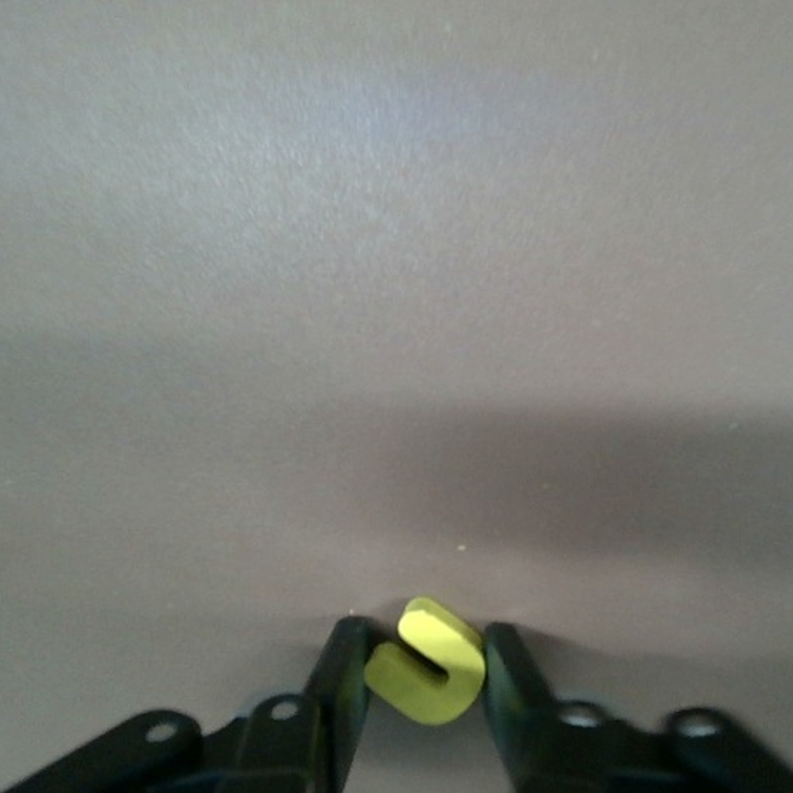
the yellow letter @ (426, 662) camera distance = 16 centimeters.
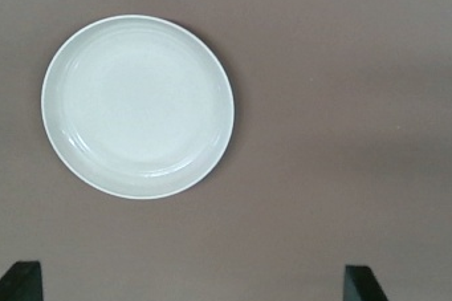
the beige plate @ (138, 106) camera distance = 55 centimeters.
